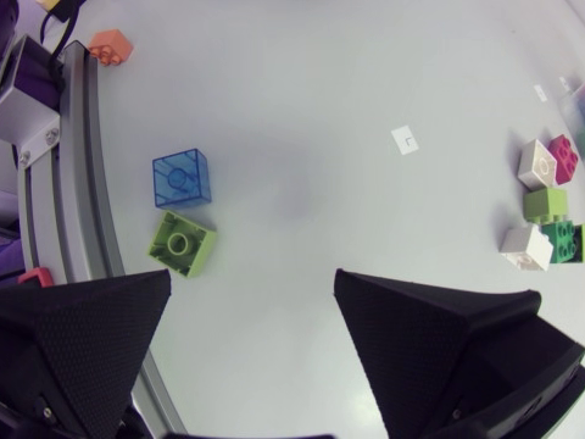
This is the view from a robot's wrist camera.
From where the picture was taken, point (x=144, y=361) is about 15.2 centimeters away.
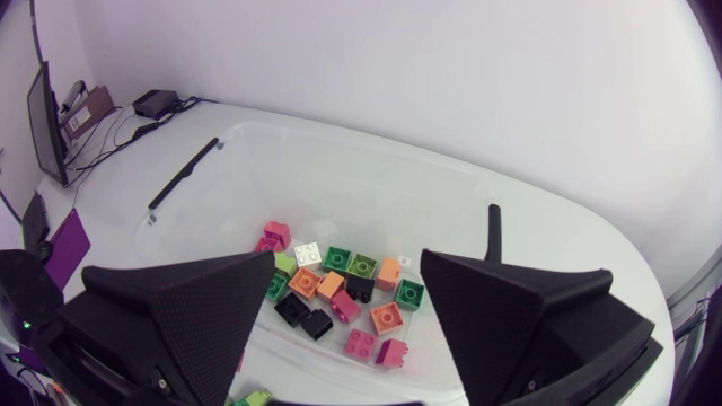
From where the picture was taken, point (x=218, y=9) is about 47.3 centimeters away.
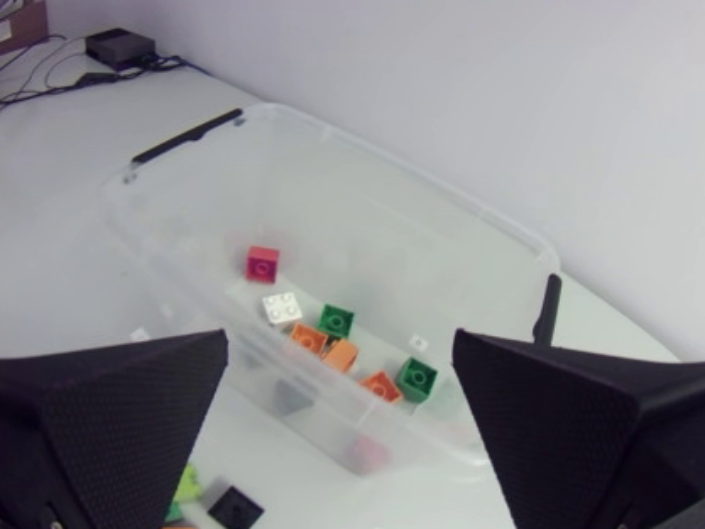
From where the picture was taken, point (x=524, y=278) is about 27.0 centimeters away.
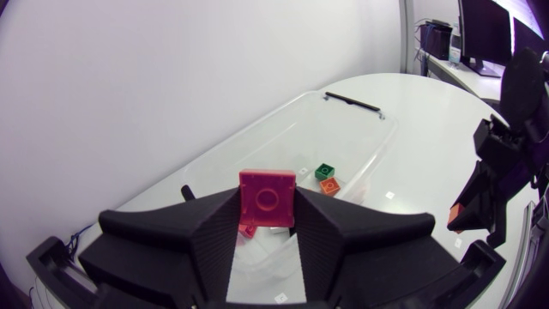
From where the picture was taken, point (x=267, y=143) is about 32.8 centimeters away.
